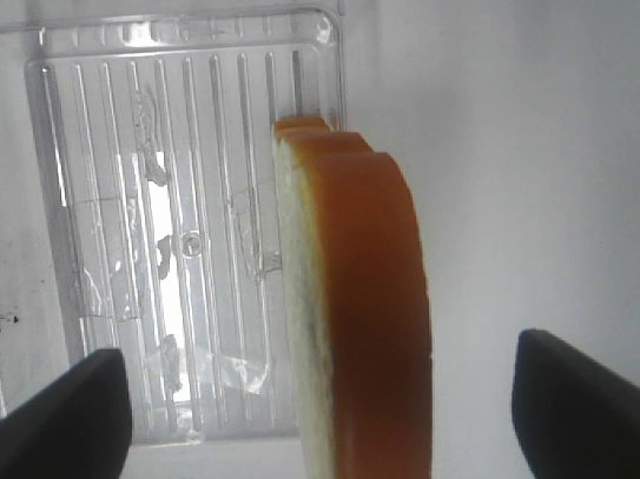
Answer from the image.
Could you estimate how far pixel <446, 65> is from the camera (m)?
approx. 0.236m

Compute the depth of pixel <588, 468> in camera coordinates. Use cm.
approx. 9.5cm

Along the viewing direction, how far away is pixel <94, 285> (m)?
approx. 0.254m

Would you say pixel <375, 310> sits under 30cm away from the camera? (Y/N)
Y

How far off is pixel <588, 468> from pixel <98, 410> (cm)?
approx. 8.2cm

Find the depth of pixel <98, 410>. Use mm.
approx. 104mm

